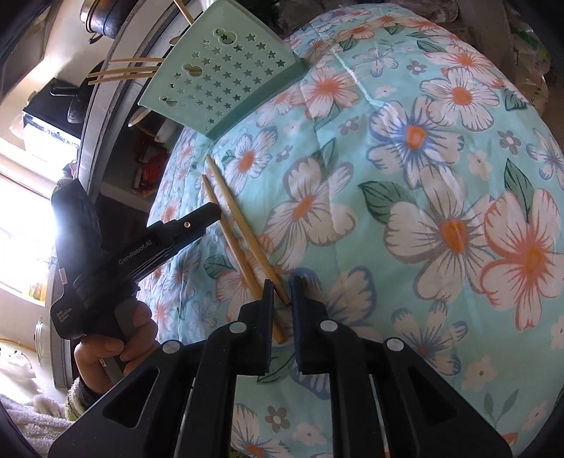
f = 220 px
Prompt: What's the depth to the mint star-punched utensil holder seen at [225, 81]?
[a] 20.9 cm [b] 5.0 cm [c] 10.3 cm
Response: a

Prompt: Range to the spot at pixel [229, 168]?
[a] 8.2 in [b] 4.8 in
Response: a

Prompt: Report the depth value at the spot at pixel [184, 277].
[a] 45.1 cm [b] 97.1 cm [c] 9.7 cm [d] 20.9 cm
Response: d

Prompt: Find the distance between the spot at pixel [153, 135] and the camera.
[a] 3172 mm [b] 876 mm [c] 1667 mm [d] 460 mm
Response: b

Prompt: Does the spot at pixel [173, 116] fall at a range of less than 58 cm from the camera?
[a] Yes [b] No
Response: a

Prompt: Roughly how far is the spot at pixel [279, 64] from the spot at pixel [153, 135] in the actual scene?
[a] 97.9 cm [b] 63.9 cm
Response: a

